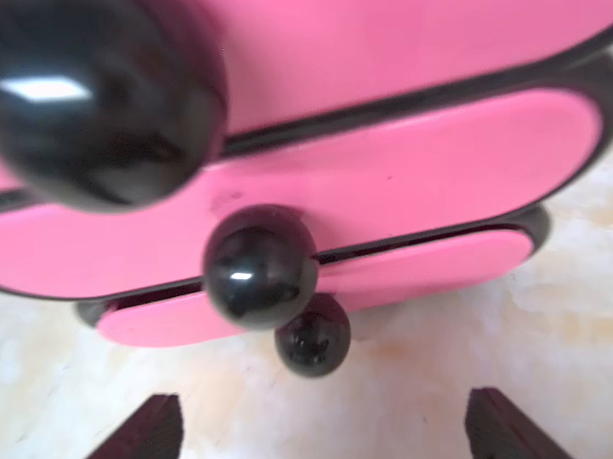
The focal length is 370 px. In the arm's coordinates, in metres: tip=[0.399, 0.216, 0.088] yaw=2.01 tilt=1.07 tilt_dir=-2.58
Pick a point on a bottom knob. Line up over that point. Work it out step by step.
Bottom knob: at (314, 338)
Where the gripper would land: (357, 443)
Offset right in the image ~ -0.008 m
Offset up in the image ~ 0.028 m
Image right, in the arm's axes = (cos(yaw), sin(yaw)) = (cos(2.01), sin(2.01)) = (-0.425, 0.905)
Image up, in the arm's axes = (-sin(yaw), cos(yaw)) = (-0.905, -0.425)
Move = offset right * image right + offset up * image up = -0.008 * (-0.425, 0.905) + 0.028 * (-0.905, -0.425) = (-0.022, -0.019) m
New position = tip + move = (0.399, 0.216) + (-0.022, -0.019) = (0.377, 0.197) m
Length of the move = sqrt((-0.022)**2 + (-0.019)**2) = 0.029 m
Already lined up (within 0.02 m)? 0.029 >= 0.02, so no
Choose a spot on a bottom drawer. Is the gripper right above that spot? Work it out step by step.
Bottom drawer: at (442, 265)
Where the gripper would land: (357, 443)
Offset right in the image ~ 0.040 m
Offset up in the image ~ 0.050 m
Image right, in the arm's axes = (cos(yaw), sin(yaw)) = (cos(2.01), sin(2.01)) = (-0.425, 0.905)
Image up, in the arm's axes = (-sin(yaw), cos(yaw)) = (-0.905, -0.425)
Move = offset right * image right + offset up * image up = 0.040 * (-0.425, 0.905) + 0.050 * (-0.905, -0.425) = (-0.062, 0.015) m
New position = tip + move = (0.399, 0.216) + (-0.062, 0.015) = (0.337, 0.231) m
Length of the move = sqrt((-0.062)**2 + 0.015**2) = 0.064 m
Lined up (within 0.02 m)? 0.064 >= 0.02, so no
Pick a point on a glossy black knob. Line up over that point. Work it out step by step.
Glossy black knob: at (95, 78)
Where the gripper would land: (357, 443)
Offset right in the image ~ -0.014 m
Offset up in the image ~ 0.030 m
Image right, in the arm's axes = (cos(yaw), sin(yaw)) = (cos(2.01), sin(2.01)) = (-0.425, 0.905)
Image up, in the arm's axes = (-sin(yaw), cos(yaw)) = (-0.905, -0.425)
Move = offset right * image right + offset up * image up = -0.014 * (-0.425, 0.905) + 0.030 * (-0.905, -0.425) = (-0.021, -0.025) m
New position = tip + move = (0.399, 0.216) + (-0.021, -0.025) = (0.378, 0.191) m
Length of the move = sqrt((-0.021)**2 + (-0.025)**2) = 0.033 m
Already lined up (within 0.02 m)? 0.033 >= 0.02, so no
